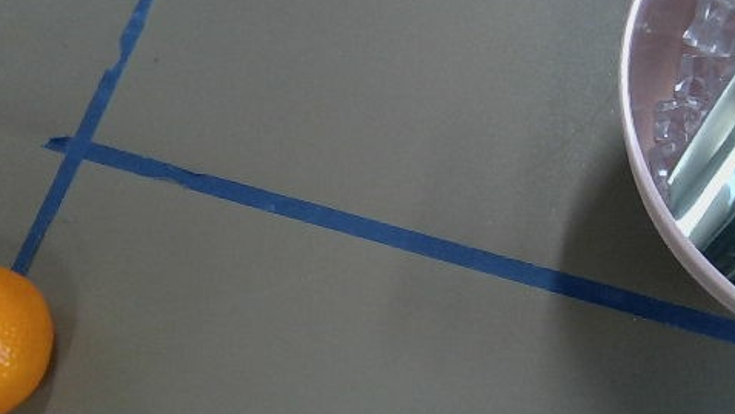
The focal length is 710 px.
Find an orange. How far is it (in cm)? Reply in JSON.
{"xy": [11, 331], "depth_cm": 31.1}
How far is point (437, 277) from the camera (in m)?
0.34
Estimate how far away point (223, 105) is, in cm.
37.1
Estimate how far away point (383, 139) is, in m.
0.36
